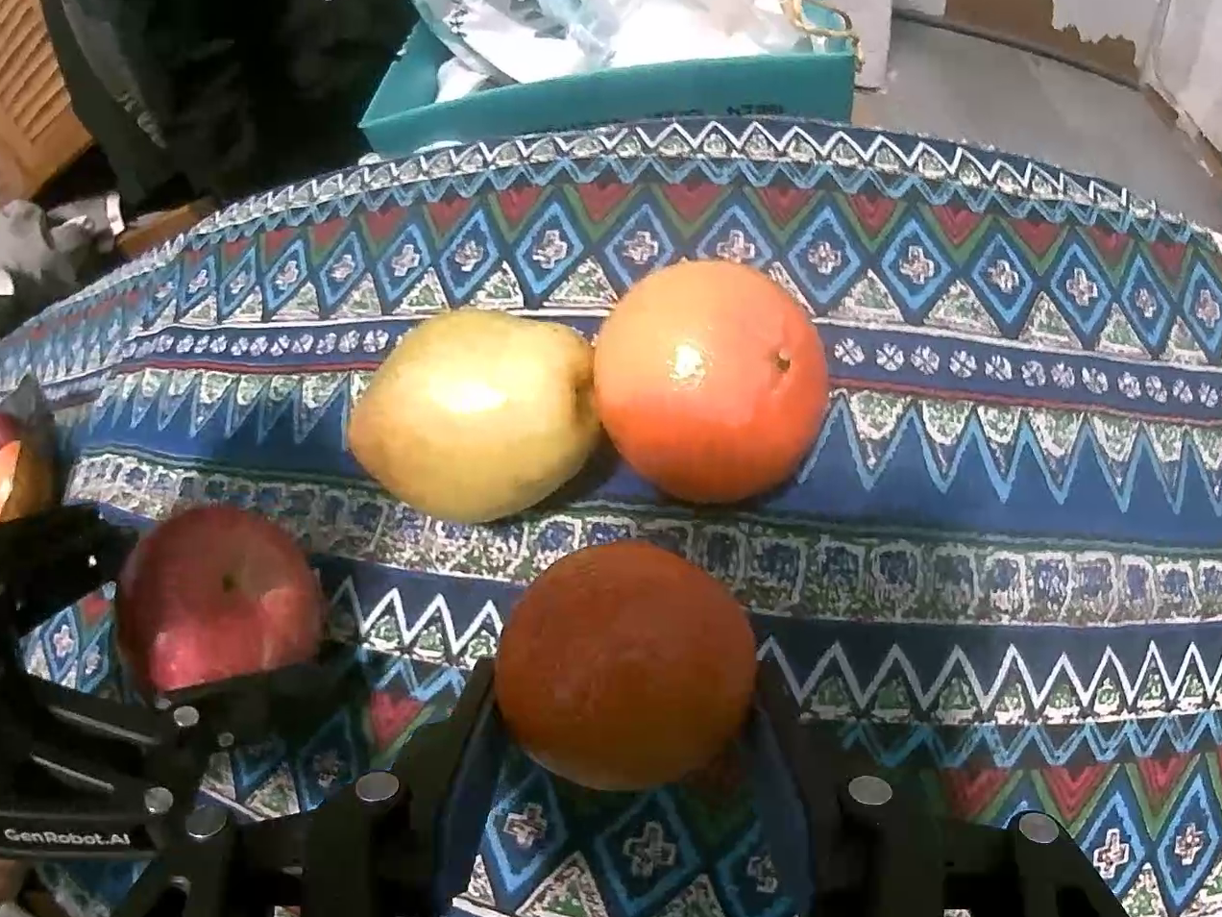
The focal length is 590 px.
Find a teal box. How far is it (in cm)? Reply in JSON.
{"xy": [609, 103], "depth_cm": 31.5}
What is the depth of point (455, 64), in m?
0.39
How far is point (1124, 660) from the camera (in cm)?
12.9
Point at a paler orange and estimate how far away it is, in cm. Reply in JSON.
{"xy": [709, 391], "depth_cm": 13.5}
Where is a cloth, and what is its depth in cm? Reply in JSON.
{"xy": [984, 483], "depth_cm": 16.4}
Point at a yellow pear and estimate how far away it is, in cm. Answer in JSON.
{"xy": [478, 426], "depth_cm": 14.8}
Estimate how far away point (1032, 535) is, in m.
0.15
